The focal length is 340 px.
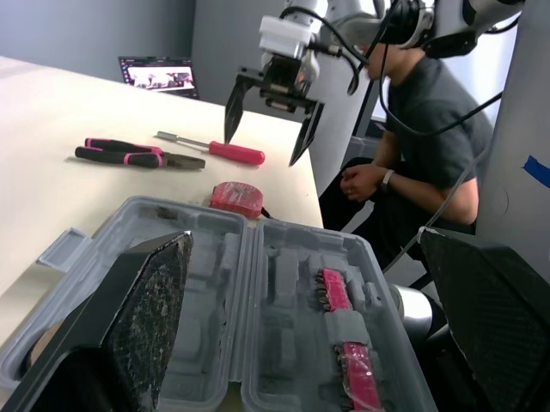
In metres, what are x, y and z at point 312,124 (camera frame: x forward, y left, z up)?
(0.366, -0.038, 0.090)

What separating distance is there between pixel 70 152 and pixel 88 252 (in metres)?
0.228

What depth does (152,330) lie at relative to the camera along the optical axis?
0.070 meters

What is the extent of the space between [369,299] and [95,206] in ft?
0.875

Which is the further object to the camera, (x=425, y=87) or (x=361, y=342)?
(x=425, y=87)

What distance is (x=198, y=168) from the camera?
44.1cm

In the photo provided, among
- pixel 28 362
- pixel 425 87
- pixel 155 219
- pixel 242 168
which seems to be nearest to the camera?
pixel 28 362

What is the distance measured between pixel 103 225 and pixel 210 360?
0.172m

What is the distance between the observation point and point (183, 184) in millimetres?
402

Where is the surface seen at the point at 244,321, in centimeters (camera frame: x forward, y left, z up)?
(22.8, 2.2, -7.8)

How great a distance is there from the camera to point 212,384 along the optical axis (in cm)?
18.6

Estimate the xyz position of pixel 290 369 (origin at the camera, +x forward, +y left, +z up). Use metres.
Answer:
(0.210, -0.008, -0.102)

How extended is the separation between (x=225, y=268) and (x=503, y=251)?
218 millimetres

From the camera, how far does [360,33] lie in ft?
1.268

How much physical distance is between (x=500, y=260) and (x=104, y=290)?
8.0cm

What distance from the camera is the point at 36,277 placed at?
0.237m

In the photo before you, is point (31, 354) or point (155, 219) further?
point (155, 219)

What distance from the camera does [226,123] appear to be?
0.382m

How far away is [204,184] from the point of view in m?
0.413

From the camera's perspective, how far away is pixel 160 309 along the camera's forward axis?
7.5 cm

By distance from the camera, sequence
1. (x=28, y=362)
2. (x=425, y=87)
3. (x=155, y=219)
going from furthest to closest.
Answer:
(x=425, y=87), (x=155, y=219), (x=28, y=362)

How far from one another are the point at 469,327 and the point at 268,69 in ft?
1.078

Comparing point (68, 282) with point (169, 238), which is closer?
point (169, 238)
